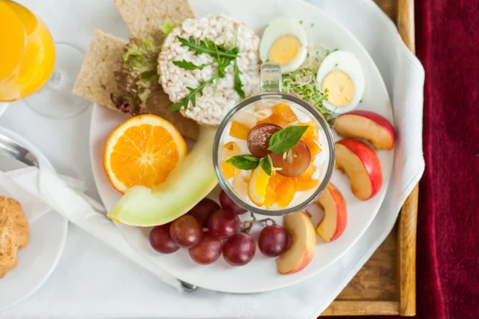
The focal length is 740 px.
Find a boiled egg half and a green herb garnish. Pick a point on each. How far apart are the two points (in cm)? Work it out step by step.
Boiled egg half: pixel (341, 81), depth ≈ 65.0 cm
Green herb garnish: pixel (221, 67), depth ≈ 63.4 cm
Gap across the image ≈ 10.6 cm
Depth gap = 65.0 - 63.4 = 1.6 cm
Total distance = √(gap across the image² + depth gap²) = √(10.6² + 1.6²) = 10.7 cm
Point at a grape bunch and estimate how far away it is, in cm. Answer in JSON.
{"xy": [218, 234], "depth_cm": 63.2}
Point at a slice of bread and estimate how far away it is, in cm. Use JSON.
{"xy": [106, 83], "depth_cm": 65.5}
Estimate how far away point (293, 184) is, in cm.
57.4
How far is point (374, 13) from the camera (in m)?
0.669
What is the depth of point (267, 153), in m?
0.565
